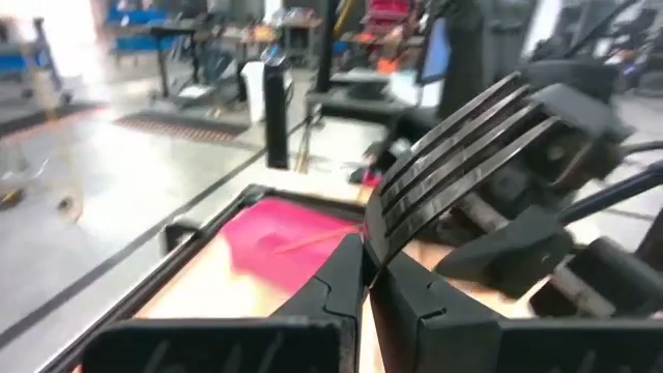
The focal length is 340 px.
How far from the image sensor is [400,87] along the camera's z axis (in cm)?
101.9

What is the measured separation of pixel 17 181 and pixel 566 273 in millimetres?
3157

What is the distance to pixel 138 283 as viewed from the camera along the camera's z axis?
47.1 cm

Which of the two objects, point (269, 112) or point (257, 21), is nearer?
point (269, 112)

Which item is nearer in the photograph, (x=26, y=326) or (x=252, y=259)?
(x=252, y=259)

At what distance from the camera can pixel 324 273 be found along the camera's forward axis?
0.076 metres

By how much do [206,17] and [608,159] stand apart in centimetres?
471.6

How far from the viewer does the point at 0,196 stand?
2133 mm

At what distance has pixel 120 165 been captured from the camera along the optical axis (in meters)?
2.704

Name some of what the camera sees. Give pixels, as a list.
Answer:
- dark fork (455,155)

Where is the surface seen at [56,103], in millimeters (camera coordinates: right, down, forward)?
(-3313, -1030, 3954)

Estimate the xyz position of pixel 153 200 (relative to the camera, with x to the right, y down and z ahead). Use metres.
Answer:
(-1.231, 0.074, 2.274)

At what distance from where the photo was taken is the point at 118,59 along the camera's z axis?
5.623 metres

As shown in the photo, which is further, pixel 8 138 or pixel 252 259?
pixel 8 138

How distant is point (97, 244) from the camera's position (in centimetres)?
185.3

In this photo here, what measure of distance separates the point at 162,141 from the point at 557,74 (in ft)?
11.403

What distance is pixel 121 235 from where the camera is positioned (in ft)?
6.331

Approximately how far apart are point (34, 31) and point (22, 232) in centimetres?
284.5
